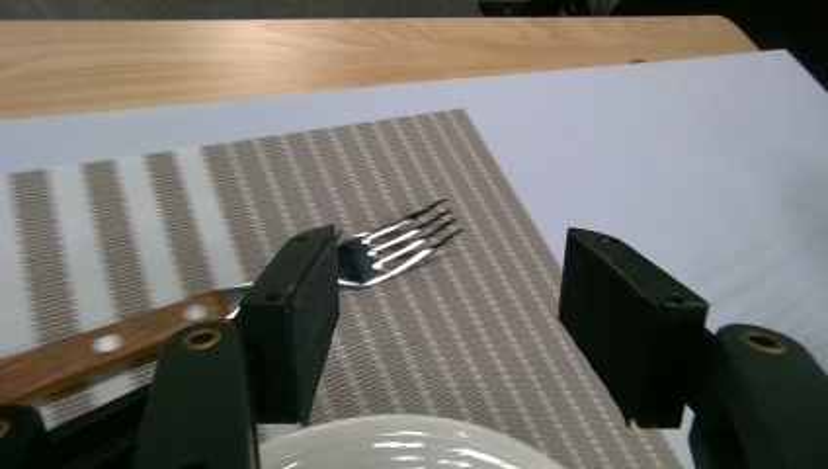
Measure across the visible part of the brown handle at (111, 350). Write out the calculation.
True span ≈ 1.4 cm
Opposite edges: (104, 327), (117, 366)
Span in pixels = √((117 - 104)² + (366 - 327)²) = 41 px
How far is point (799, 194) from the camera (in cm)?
35.2
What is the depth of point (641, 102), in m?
0.335
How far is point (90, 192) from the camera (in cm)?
16.8
